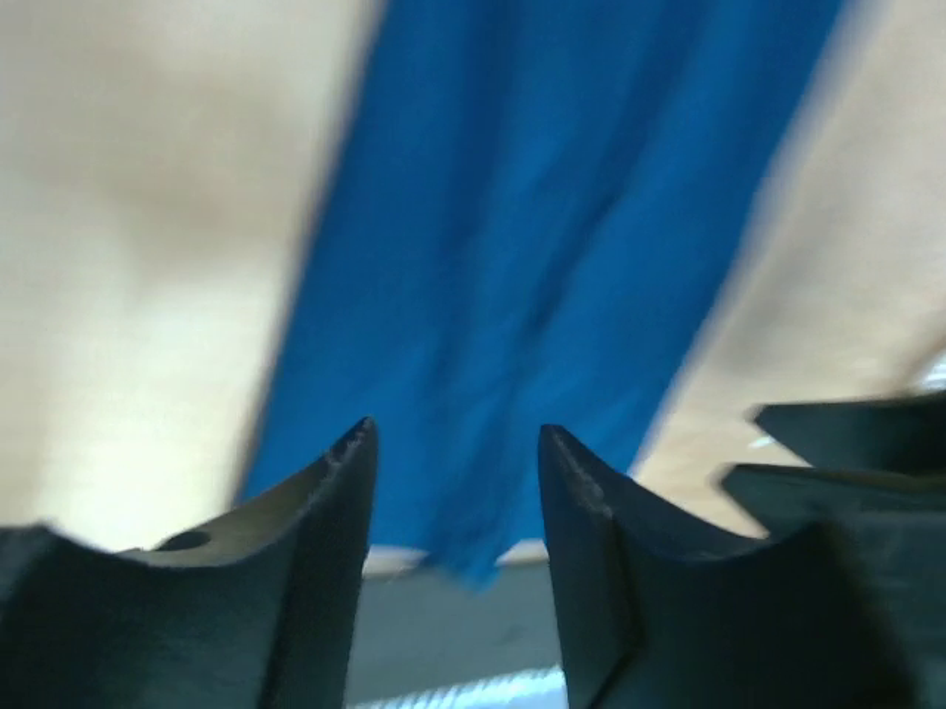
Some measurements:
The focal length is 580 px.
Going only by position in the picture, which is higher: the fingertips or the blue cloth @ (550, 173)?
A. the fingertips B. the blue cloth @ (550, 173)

B

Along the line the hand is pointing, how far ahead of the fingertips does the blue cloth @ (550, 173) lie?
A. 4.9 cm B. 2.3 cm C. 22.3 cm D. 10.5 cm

D

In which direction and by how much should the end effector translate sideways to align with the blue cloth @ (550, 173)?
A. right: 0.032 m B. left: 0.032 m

A

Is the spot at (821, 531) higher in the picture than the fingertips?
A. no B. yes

A

